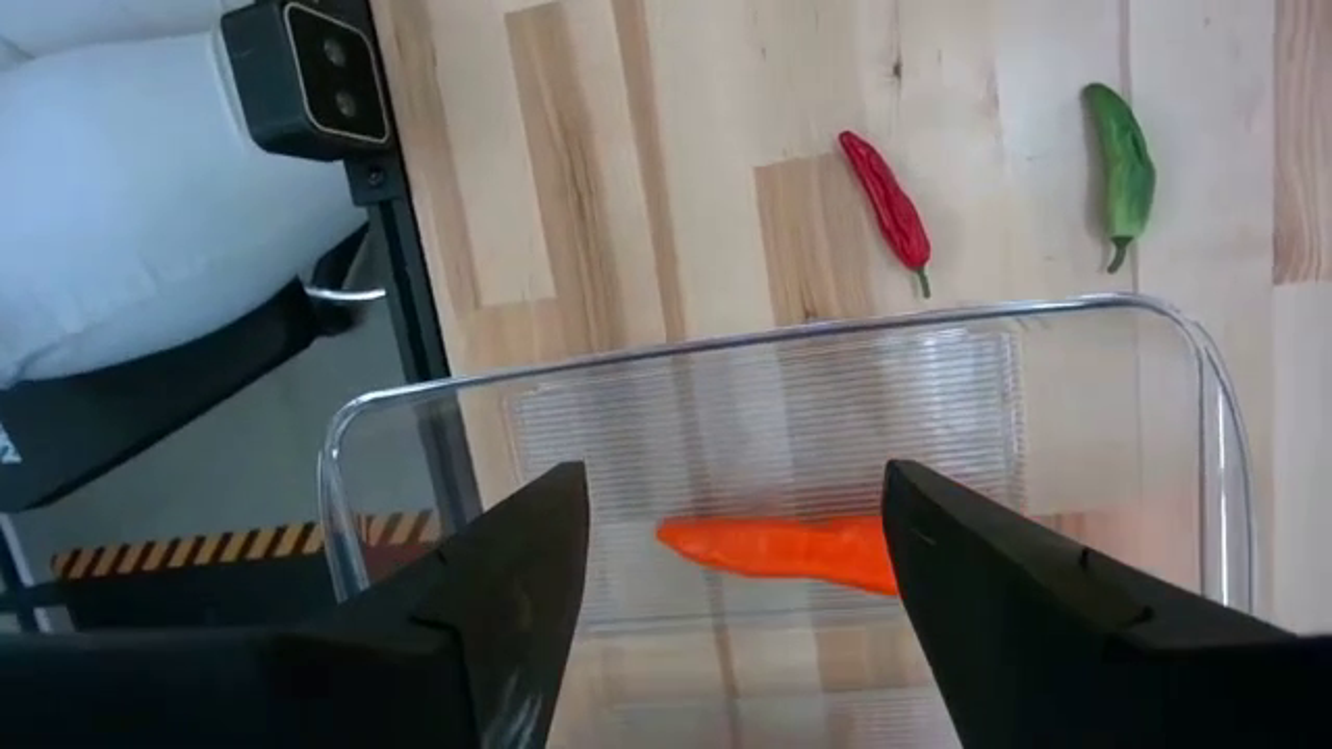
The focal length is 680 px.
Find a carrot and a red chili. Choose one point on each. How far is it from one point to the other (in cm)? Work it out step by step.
Carrot: at (760, 548), depth: about 28.0 cm
Red chili: at (895, 209), depth: about 24.5 cm
Gap in the image plane: about 13.9 cm
Depth gap = 28.0 - 24.5 = 3.5 cm
Straight-line distance = sqrt(gap in the image plane^2 + depth gap^2) = sqrt(13.9^2 + 3.5^2) = 14.3 cm
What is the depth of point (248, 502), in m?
1.228
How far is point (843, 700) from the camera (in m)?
0.297
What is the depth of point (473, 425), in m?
0.299
